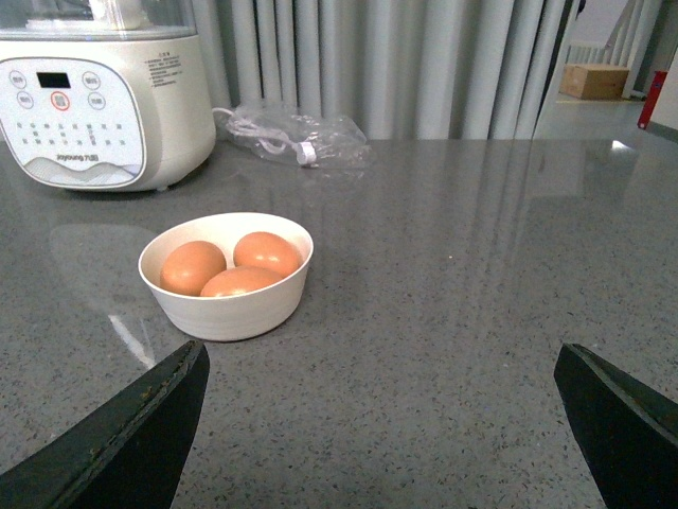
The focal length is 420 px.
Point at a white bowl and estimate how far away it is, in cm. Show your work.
Location: (238, 317)
Endpoints: (141, 276), (305, 276)
Span in pixels = 305 − 141 = 164 px
Actual span ≈ 10.4 cm
Depth = focal length × actual span ÷ span in pixels = 420 × 10.4 ÷ 164 = 26.6 cm
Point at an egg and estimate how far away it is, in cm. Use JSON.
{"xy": [196, 260], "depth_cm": 28.9}
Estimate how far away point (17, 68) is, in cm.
39.8
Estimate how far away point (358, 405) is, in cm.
23.5
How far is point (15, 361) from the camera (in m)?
0.264
